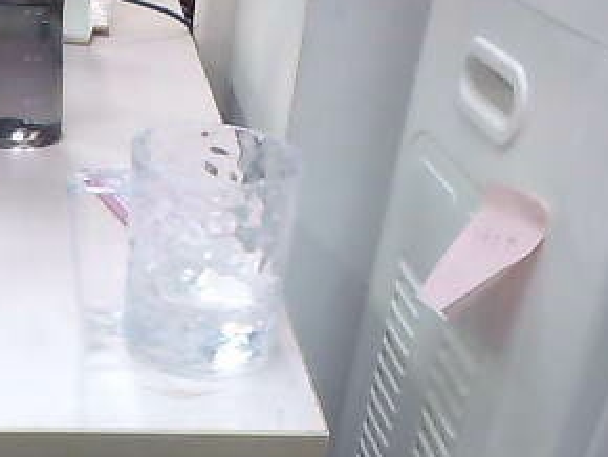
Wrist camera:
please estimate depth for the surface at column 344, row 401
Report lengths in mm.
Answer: About 765 millimetres from the camera.
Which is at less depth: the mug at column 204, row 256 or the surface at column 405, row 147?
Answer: That would be the mug at column 204, row 256.
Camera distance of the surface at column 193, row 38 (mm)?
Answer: Close to 1014 millimetres.
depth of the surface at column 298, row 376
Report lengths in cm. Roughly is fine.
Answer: Estimated at 45 centimetres.
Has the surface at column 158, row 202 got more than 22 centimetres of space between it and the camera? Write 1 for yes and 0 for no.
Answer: 1
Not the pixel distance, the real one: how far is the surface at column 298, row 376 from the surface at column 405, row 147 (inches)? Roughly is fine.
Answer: ~10 inches
